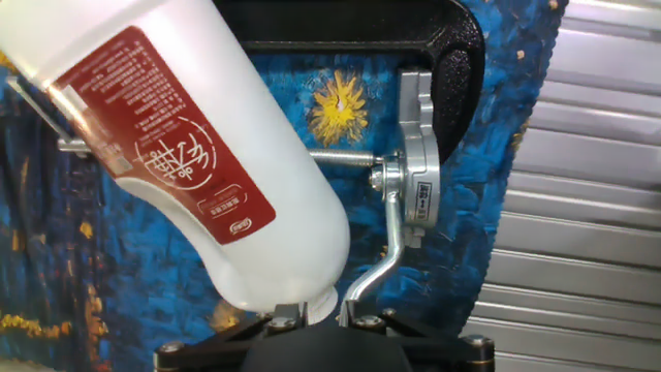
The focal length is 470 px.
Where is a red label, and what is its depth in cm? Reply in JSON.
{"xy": [146, 129], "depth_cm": 26.1}
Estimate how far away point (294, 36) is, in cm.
34.0
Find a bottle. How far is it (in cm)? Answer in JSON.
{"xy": [140, 67], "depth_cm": 24.6}
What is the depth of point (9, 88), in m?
0.36
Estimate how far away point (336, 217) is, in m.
0.31
